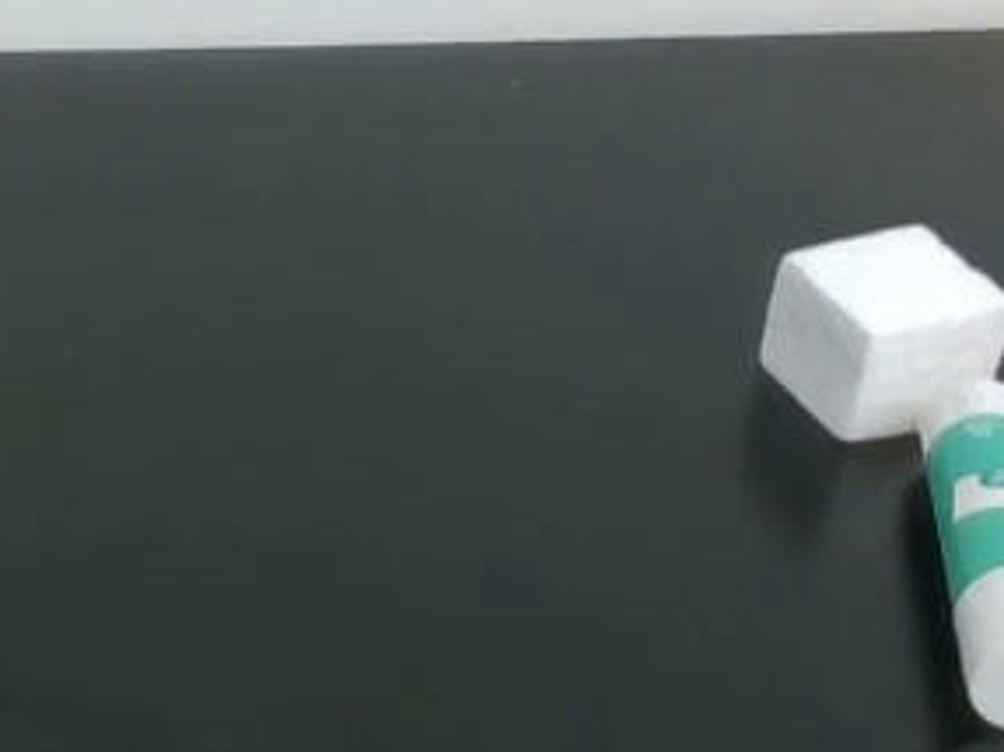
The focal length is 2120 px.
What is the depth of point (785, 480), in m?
0.431
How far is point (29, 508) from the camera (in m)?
0.418
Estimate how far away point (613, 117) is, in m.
0.565
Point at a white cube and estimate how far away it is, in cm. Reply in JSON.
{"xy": [883, 316], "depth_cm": 43.2}
